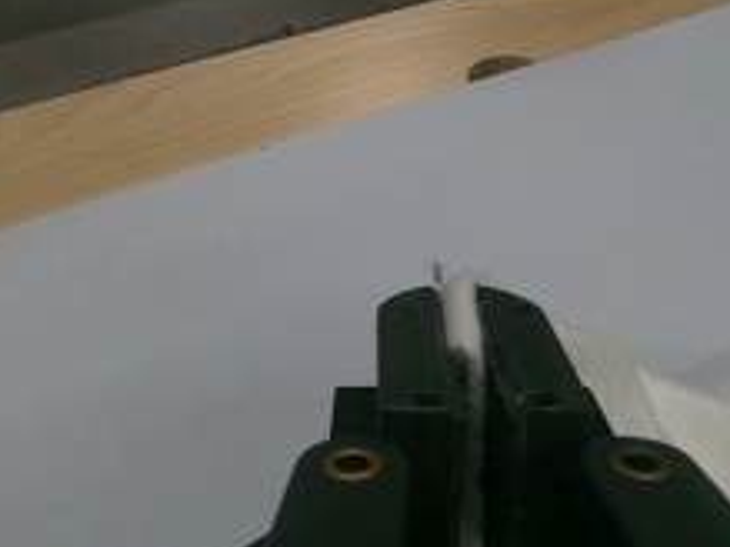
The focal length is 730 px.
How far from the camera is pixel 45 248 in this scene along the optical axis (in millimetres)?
257

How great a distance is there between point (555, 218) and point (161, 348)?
15.3cm

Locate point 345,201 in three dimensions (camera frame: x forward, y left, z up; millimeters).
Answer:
(279, 8, 27)

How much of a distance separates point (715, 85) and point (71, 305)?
301mm

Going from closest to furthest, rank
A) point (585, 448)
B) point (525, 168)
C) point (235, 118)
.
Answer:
point (585, 448) < point (525, 168) < point (235, 118)

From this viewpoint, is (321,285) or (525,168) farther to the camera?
(525,168)

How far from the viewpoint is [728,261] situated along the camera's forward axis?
10.56 inches

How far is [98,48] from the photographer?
1.374 m

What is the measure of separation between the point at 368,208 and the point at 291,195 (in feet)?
0.098

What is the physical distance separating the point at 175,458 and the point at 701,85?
29.2 cm

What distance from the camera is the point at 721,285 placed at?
260mm

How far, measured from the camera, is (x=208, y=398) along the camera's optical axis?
0.722 ft

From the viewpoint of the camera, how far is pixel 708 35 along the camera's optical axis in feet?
1.228

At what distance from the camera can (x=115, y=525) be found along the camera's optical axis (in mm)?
194

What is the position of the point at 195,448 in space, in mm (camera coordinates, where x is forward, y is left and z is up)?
(210, 49, -51)

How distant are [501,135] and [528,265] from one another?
0.074 meters

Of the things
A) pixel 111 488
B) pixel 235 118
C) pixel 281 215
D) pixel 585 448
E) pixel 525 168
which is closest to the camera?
pixel 585 448

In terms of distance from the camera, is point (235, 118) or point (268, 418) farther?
point (235, 118)

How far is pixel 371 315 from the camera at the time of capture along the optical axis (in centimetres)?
24.4

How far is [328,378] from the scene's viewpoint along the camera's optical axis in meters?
0.227

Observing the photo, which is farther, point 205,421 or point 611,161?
point 611,161

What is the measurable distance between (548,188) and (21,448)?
0.209m

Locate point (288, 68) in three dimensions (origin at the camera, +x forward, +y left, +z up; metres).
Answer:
(0.371, 0.038, 0.103)
